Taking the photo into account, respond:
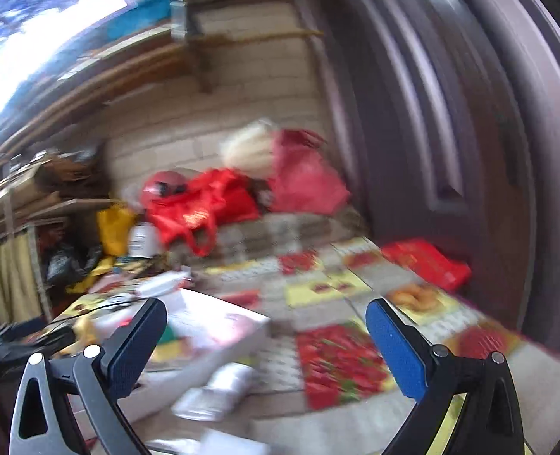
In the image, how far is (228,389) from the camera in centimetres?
18.1

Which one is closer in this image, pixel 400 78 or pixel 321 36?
pixel 400 78

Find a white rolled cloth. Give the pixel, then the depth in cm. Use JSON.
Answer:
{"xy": [218, 391], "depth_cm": 17.6}

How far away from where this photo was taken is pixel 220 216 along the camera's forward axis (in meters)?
0.80

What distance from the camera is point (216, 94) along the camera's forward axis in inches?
42.86

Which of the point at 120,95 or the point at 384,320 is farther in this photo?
the point at 120,95

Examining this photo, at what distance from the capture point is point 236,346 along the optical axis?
0.836 ft

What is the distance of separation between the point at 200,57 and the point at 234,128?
1.338ft

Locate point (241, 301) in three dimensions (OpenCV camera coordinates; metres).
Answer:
(-0.077, 0.150, 0.463)

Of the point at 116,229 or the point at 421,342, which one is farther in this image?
the point at 116,229

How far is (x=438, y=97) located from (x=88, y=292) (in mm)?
1574

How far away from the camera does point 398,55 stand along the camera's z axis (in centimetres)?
62.1

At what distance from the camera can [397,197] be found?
2.660ft

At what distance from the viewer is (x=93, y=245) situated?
0.87 m

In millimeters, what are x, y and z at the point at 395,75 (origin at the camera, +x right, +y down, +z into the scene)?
(442, -569, 692)

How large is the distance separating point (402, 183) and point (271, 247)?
547mm

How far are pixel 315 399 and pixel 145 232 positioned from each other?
950 millimetres

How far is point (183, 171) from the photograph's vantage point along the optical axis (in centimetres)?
99.6
